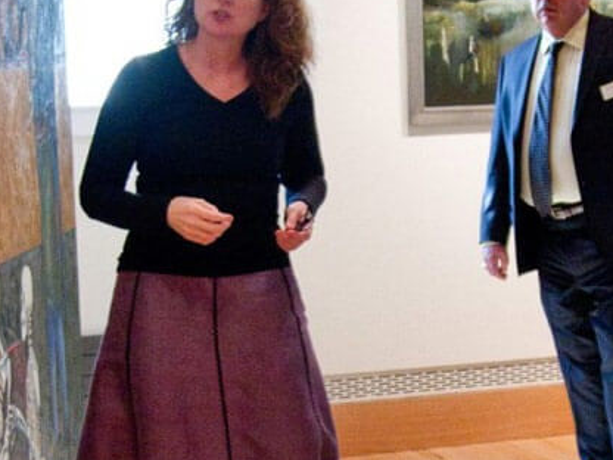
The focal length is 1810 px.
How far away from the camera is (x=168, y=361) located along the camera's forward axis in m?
3.74

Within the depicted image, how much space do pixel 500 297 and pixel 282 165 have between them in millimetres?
3671

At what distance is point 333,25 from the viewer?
7207mm

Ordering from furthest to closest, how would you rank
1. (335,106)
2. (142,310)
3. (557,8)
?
(335,106), (557,8), (142,310)

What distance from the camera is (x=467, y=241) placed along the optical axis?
7393 millimetres

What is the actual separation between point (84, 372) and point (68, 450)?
170 centimetres

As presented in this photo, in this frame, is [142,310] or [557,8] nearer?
[142,310]

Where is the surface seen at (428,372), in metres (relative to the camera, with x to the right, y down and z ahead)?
(0.50, 0.58, 7.39)

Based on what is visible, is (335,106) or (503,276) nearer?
(503,276)

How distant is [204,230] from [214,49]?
1.46 feet

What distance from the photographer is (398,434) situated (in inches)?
287

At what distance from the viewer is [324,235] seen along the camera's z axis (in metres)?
7.21

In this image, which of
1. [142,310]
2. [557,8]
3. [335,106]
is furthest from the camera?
[335,106]

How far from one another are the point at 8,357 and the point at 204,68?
1.10 m

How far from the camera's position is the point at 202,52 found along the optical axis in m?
3.84

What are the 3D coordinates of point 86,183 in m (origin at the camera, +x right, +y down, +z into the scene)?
(-0.45, -0.10, 3.79)

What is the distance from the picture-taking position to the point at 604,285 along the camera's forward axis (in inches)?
228

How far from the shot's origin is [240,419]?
12.4 feet

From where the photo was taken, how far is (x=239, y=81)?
3.84 metres

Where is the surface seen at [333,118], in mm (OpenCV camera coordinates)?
(110, -441, 7229)

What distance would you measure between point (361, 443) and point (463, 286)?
766 millimetres

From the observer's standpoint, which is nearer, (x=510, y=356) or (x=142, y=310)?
(x=142, y=310)

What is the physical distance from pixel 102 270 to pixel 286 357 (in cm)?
330
